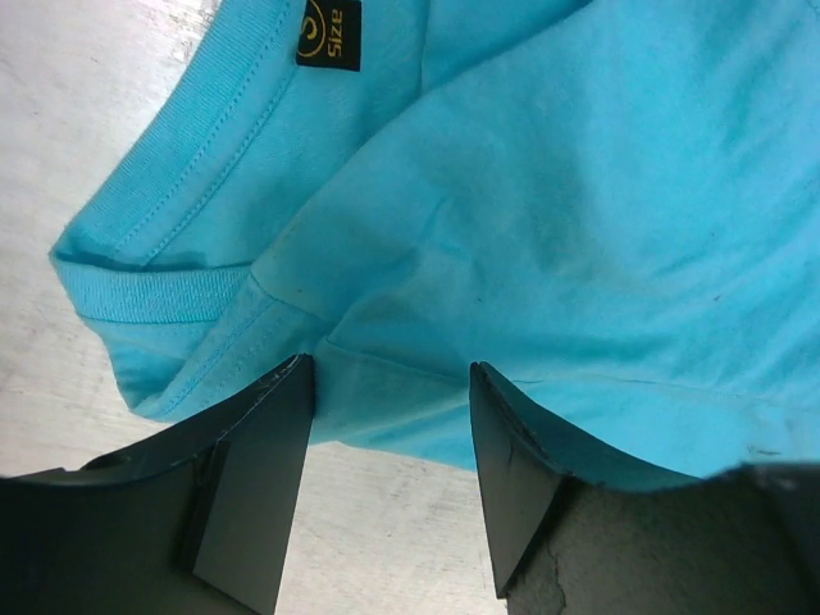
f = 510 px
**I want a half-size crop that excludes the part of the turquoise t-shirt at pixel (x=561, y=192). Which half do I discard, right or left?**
right

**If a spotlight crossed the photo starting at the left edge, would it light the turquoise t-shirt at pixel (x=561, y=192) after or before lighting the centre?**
after

